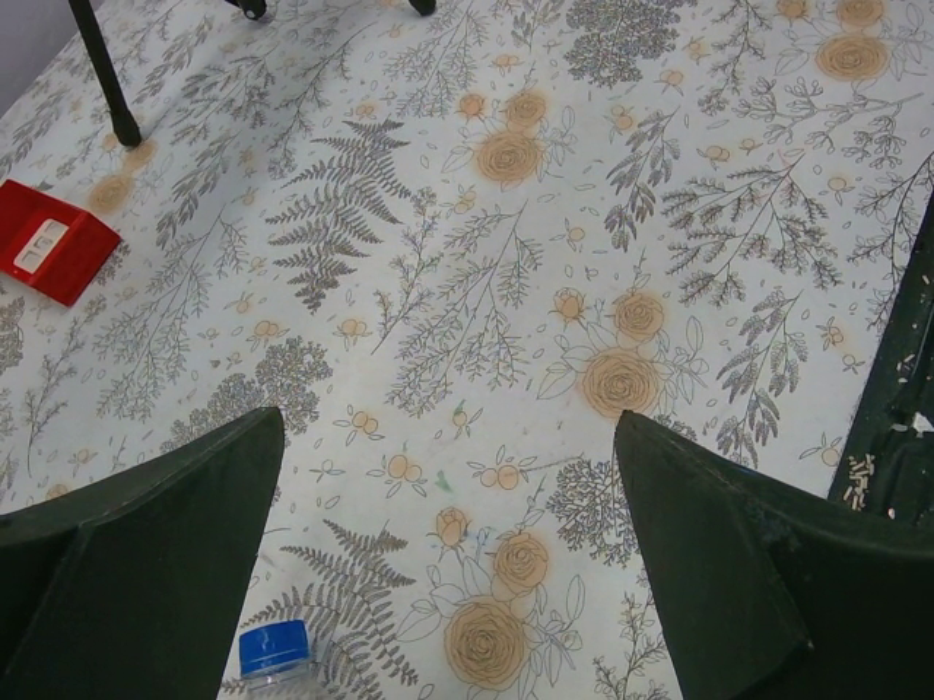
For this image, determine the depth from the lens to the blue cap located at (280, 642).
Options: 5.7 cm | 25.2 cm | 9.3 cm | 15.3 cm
25.2 cm

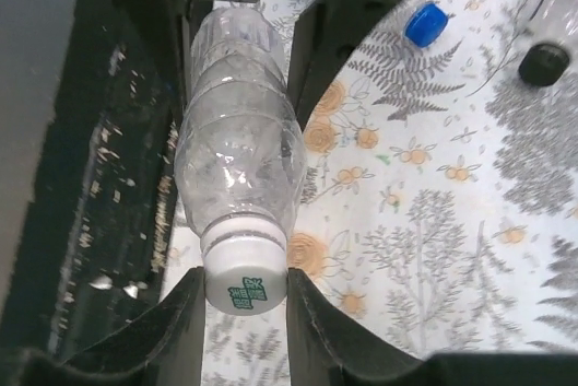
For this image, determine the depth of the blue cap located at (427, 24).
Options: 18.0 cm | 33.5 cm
33.5 cm

